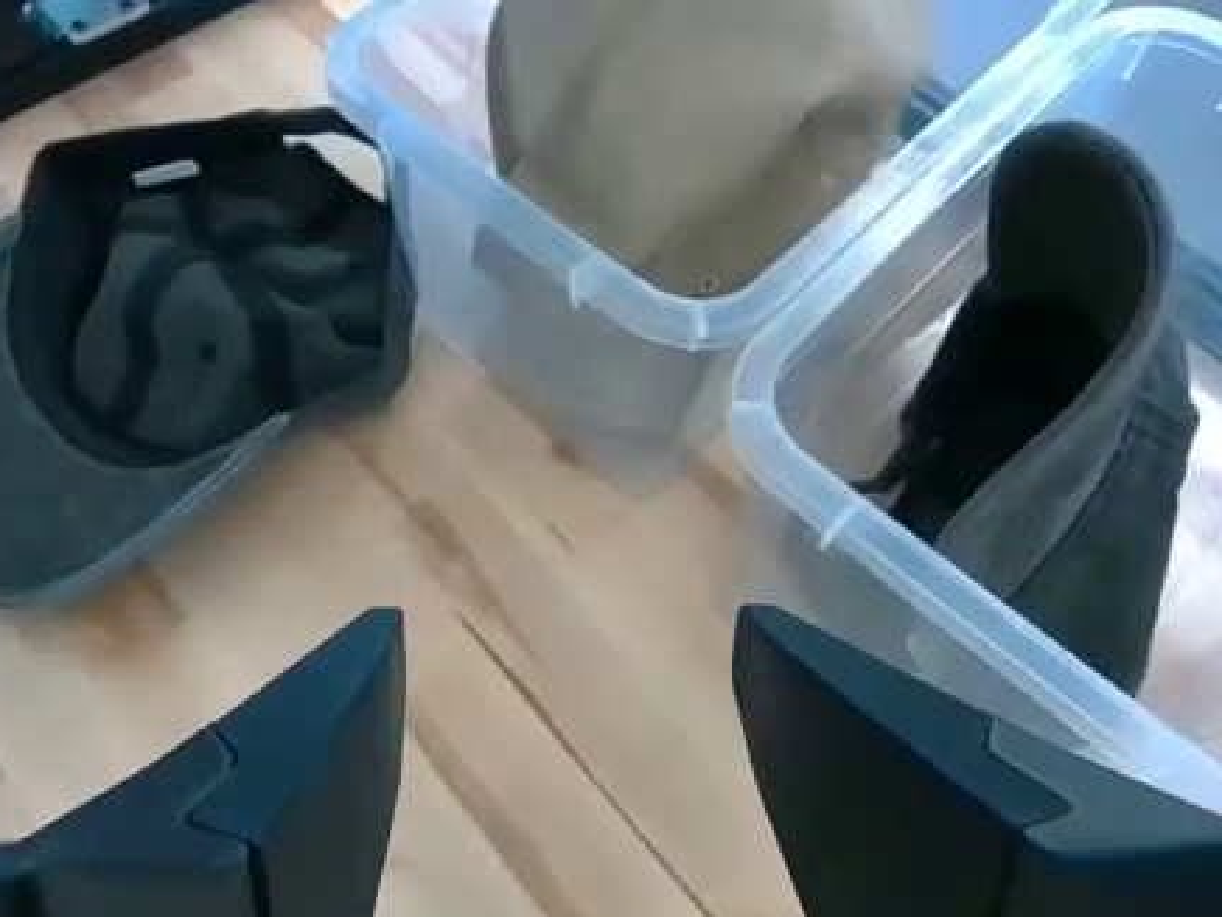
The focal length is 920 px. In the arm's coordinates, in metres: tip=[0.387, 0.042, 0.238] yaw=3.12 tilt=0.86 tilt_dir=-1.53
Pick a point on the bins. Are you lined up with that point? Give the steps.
Bins: at (859, 281)
Where the gripper would land if it went straight down: (584, 888)
Offset right in the image ≈ 0.087 m
Offset up in the image ≈ 0.151 m
Image right, in the arm's axes = (cos(yaw), sin(yaw)) = (cos(3.12), sin(3.12)) = (-1.000, 0.022)
Image up, in the arm's axes = (-sin(yaw), cos(yaw)) = (-0.022, -1.000)
Move = offset right × image right + offset up × image up = 0.087 × (-1.000, 0.022) + 0.151 × (-0.022, -1.000) = (-0.090, -0.149) m
Target = tip + move = (0.387, 0.042) + (-0.090, -0.149) = (0.297, -0.107) m
Length of the move = √((-0.090)² + (-0.149)²) = 0.174 m
Lined up (within 0.02 m)? 0.174 ≥ 0.02, so no
